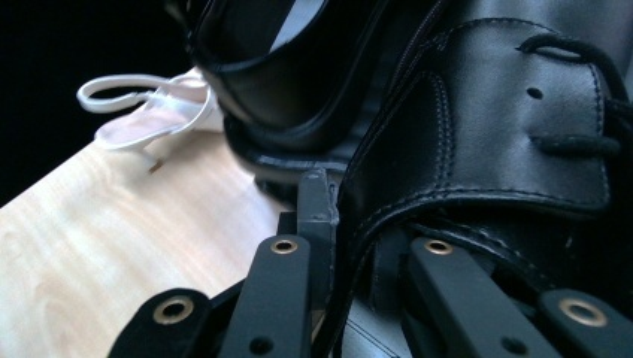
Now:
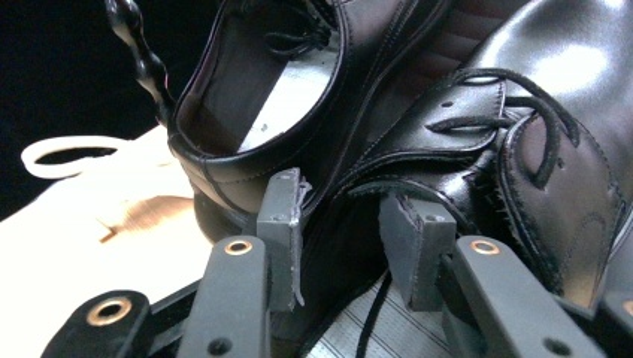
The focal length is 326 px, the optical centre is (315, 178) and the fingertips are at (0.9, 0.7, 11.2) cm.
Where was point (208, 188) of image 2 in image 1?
[228, 100]
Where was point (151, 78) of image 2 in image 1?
[175, 2]
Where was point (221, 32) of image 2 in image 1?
out of view
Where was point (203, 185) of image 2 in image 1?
[225, 98]
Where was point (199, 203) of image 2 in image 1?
[227, 128]
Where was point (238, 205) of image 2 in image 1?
[253, 112]
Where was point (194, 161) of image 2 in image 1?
[214, 72]
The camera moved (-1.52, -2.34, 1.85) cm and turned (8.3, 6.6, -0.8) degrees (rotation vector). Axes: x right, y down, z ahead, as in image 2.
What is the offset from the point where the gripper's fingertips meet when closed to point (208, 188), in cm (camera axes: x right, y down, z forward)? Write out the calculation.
In image 1: (228, 100)
Lens distortion: small
Without the rotation = (228, 100) rotated by (-8.3, -6.6, 0.8) degrees = (190, 145)
Disparity in y = 145 - 188 = -43 px
Pixels from centre = 145 - 178 = -33 px
Depth = (focal length * move down - pixels from centre * move ahead) / disparity = (326 * (-2.34) - (-33) * 1.85) / (-43) = (-762.84 - (-61.05)) / (-43) = -701.79 / (-43) = 16.3 cm
Right of the camera = (x - centre x) * depth / focal length = (208 - 315) * 16.3 / 326 = -5.4 cm
Down from the camera = (y - centre y) * depth / focal length = (188 - 178) * 16.3 / 326 = 0.5 cm
From the fingertips = (right, down, depth) - fingertips = (-5.4, 0.5, 16.3) - (0.9, 0.7, 11.2) = (-6.3, -0.2, 5.1) cm
Would the fingertips close on that exact spot? no
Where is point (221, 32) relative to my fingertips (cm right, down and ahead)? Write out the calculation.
In image 1: out of view, so can't triangulate
Depth: about 17.7 cm
Right of the camera = (x - centre x) * depth / focal length = (221 - 315) * 17.7 / 326 = -5.1 cm
Down from the camera = (y - centre y) * depth / focal length = (32 - 178) * 17.7 / 326 = -7.9 cm
From the fingertips = (right, down, depth) - fingertips = (-5.1, -7.9, 17.7) - (0.9, 0.7, 11.2) = (-6.0, -8.6, 6.5) cm
Would the fingertips close on that exact spot? no
